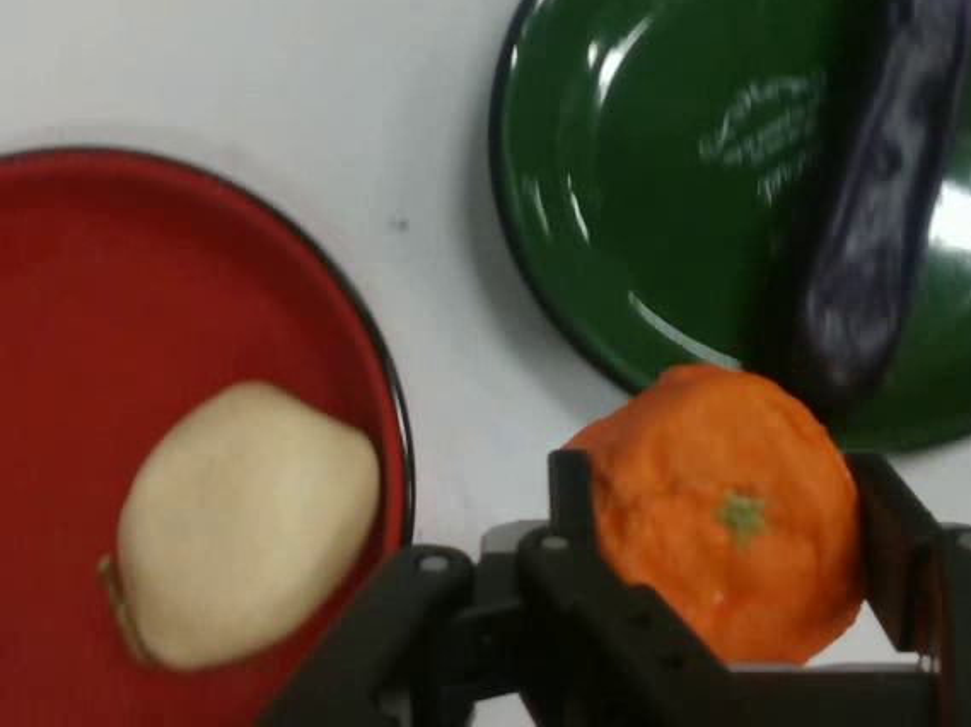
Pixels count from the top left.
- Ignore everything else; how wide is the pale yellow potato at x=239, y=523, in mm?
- about 67 millimetres
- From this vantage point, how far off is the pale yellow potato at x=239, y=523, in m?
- about 0.294 metres
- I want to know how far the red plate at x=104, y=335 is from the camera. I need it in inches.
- about 14.6 inches
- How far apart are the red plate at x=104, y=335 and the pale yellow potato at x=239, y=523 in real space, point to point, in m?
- about 0.116 metres
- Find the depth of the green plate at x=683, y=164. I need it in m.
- about 0.364 metres
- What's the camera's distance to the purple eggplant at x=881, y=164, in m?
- about 0.322 metres
